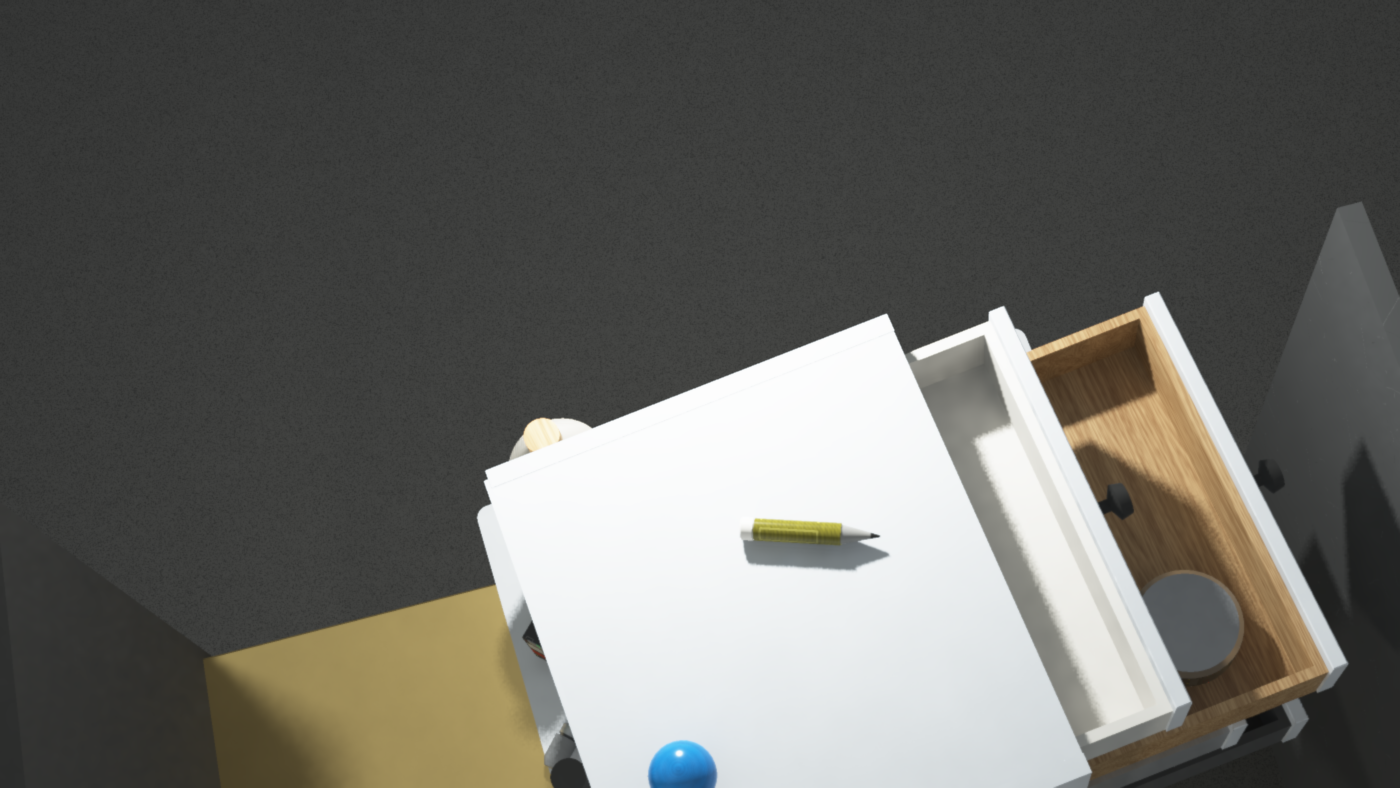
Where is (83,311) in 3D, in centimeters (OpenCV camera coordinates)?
(-84.7, -11.3, 286.4)

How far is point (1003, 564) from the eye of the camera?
5.107 feet

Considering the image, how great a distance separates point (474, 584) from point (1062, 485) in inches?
50.45

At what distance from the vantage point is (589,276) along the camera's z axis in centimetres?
279.3

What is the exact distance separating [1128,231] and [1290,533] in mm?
719

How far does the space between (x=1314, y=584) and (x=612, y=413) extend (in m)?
0.992

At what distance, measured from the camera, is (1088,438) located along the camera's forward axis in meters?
1.681

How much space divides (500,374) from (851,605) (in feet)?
4.439

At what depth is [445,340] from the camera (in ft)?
9.132

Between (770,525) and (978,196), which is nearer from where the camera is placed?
(770,525)

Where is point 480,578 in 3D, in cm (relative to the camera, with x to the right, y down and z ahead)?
(-28.0, 23.5, 265.7)

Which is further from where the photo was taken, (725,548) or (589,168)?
(589,168)

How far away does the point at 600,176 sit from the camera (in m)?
2.845

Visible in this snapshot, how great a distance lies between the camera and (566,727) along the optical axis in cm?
192.8

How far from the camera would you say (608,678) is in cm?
146.8

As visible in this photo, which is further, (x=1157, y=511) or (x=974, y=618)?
(x=1157, y=511)

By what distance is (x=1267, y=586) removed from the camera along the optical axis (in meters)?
1.580
